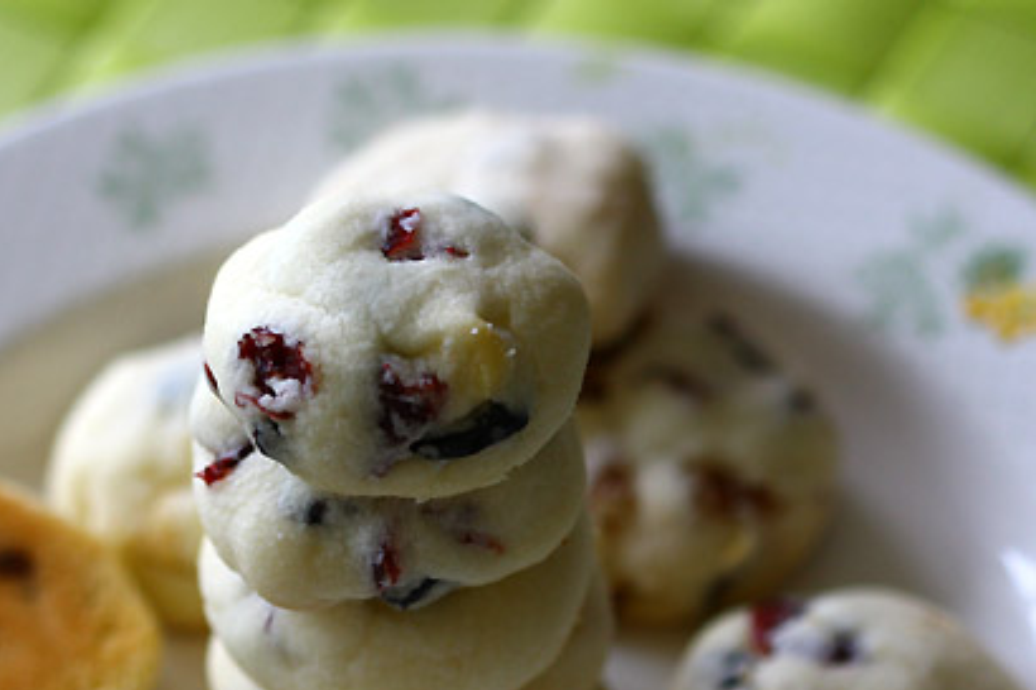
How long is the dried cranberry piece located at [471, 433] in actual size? 11 millimetres.
